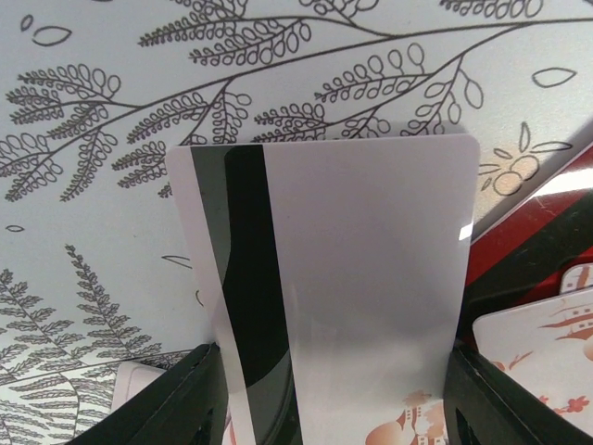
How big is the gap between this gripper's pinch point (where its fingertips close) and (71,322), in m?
0.06

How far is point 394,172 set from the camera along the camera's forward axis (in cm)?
7.0

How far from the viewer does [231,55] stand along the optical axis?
62 millimetres

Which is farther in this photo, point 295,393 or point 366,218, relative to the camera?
point 295,393

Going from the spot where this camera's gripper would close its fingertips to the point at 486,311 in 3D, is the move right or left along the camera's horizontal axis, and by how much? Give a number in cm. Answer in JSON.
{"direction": "right", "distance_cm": 3.0}

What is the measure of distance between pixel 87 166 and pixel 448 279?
7.1 cm

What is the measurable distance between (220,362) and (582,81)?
0.09 m

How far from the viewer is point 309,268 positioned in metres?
0.08

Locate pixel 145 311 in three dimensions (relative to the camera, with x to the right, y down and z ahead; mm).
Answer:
(-33, 20, 91)

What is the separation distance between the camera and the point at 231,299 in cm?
8.6

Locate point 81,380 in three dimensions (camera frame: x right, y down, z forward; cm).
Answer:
(-5.4, 4.0, 10.6)

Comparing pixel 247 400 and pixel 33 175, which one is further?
pixel 247 400

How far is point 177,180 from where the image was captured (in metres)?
0.07

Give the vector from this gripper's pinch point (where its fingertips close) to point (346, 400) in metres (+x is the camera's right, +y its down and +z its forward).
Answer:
(0.003, 0.009, 0.003)

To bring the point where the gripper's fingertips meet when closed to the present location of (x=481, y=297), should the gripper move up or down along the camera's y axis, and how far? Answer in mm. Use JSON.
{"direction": "up", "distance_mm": 19}

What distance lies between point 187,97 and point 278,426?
8.3cm

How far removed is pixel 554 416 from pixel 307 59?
66 mm

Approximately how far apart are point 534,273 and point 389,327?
0.03 metres

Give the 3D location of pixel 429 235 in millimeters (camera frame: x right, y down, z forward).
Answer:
(25, 3, 75)

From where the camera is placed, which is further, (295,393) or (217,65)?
(295,393)

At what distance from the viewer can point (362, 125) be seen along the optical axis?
0.217 ft

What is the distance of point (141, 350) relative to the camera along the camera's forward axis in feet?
0.32

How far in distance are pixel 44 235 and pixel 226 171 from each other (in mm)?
40

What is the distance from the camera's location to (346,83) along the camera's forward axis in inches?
2.47

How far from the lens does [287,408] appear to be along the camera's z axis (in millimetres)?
101
